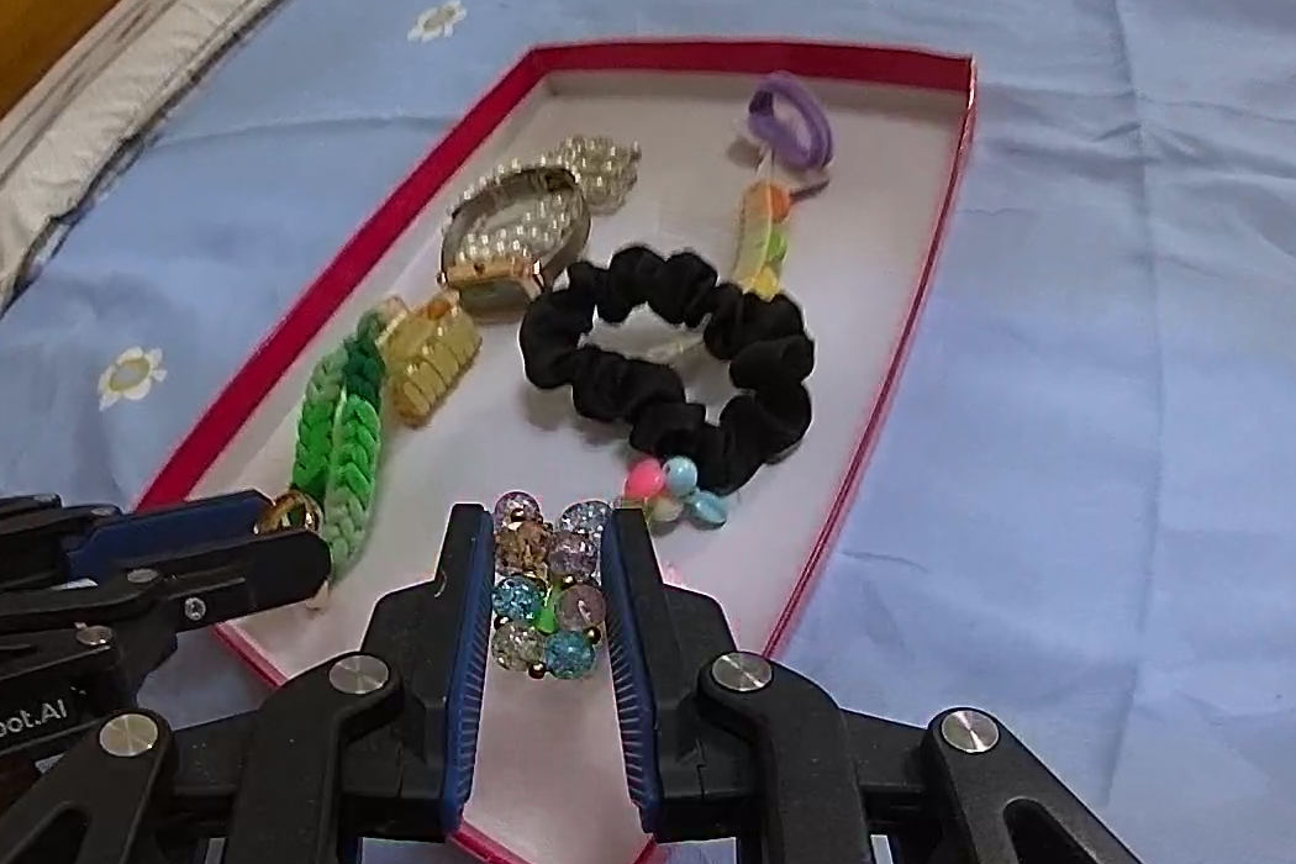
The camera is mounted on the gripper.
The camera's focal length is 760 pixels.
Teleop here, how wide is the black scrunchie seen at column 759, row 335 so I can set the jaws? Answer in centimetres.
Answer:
4.9 centimetres
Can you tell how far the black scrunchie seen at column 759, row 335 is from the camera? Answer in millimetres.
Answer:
194 millimetres
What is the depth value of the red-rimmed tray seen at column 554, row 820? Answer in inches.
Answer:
6.1 inches
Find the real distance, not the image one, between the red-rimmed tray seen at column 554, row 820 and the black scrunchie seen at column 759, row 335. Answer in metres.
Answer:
0.133 metres
